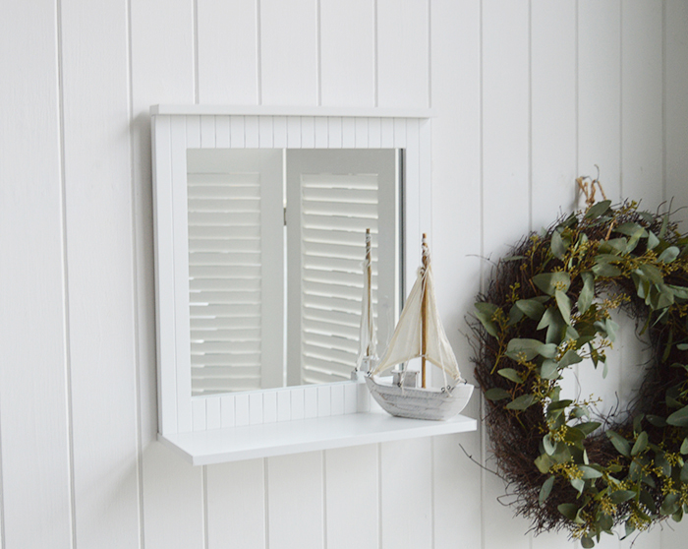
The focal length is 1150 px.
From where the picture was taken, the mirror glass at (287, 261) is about 1.7 m away.
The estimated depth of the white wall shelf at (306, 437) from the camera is 1.6 m.
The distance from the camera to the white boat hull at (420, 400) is 1.7 m.
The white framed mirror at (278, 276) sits 1.7 m from the camera.
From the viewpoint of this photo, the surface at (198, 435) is 1.7 m away.
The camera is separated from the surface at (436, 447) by 1.9 m.
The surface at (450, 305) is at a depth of 1.9 m.
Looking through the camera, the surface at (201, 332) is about 1.7 m away.
